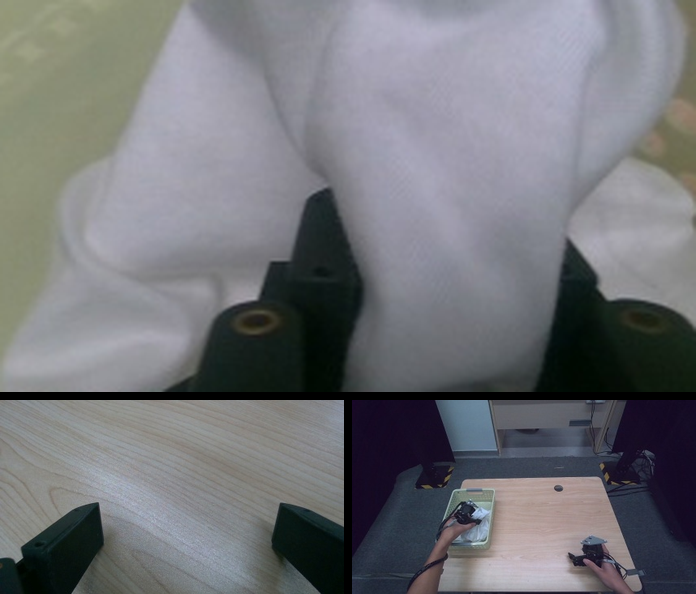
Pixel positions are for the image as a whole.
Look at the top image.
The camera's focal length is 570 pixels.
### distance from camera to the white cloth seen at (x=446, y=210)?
about 78 mm

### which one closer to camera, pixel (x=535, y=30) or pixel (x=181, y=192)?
pixel (x=535, y=30)

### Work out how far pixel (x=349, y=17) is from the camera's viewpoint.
about 84 mm

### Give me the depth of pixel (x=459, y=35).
about 80 mm

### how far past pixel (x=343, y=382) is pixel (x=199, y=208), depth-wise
about 43 mm

